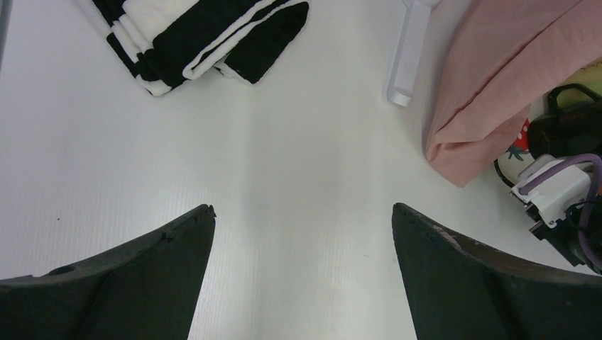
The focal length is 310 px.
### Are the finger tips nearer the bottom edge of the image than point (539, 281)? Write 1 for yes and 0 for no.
0

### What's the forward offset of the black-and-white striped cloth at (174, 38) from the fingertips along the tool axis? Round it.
25 centimeters

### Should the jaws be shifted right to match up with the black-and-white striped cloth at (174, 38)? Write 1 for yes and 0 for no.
0

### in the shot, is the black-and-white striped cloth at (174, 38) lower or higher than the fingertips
higher

